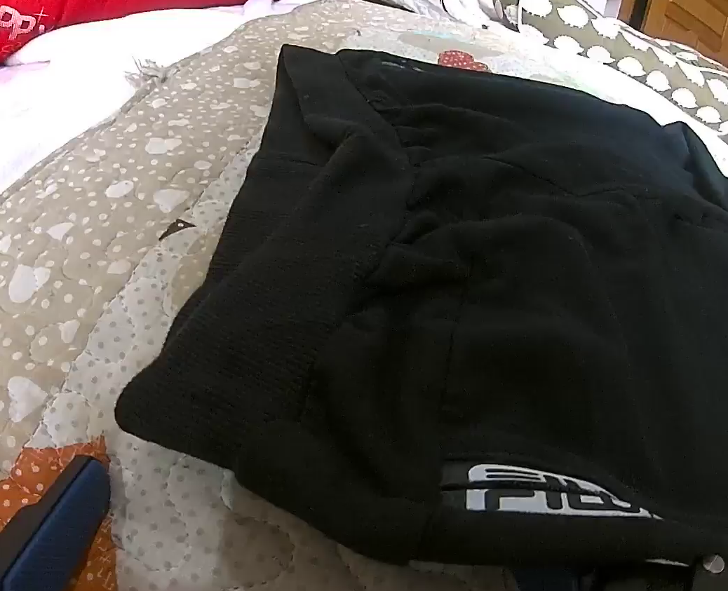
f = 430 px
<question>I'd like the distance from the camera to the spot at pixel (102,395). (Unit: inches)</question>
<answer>3.9 inches, roughly.</answer>
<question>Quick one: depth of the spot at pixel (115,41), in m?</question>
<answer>Estimated at 0.326 meters.</answer>
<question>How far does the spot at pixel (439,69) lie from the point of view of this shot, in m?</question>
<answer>Depth: 0.248 meters.</answer>
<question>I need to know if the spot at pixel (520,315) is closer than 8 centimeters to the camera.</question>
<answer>no</answer>
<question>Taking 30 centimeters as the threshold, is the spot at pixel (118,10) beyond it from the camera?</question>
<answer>yes</answer>
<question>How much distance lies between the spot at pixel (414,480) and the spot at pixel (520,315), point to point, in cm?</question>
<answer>That's roughly 6.0 centimeters.</answer>
